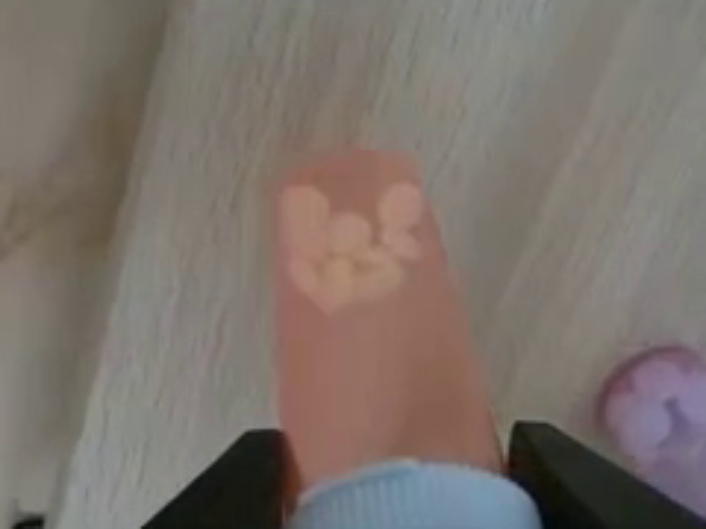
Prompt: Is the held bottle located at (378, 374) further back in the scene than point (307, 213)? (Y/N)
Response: N

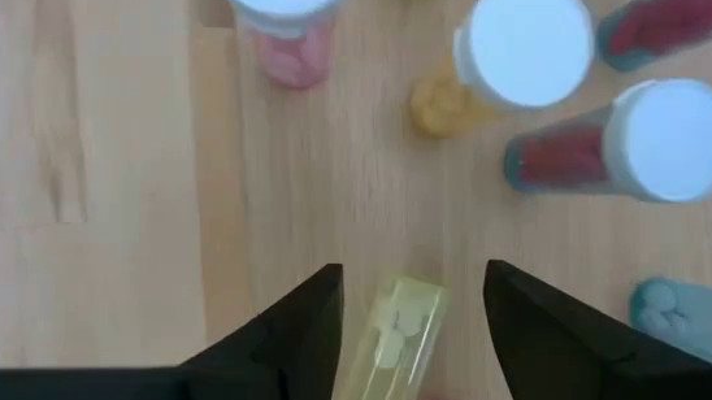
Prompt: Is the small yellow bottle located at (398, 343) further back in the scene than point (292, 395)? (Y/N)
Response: Y

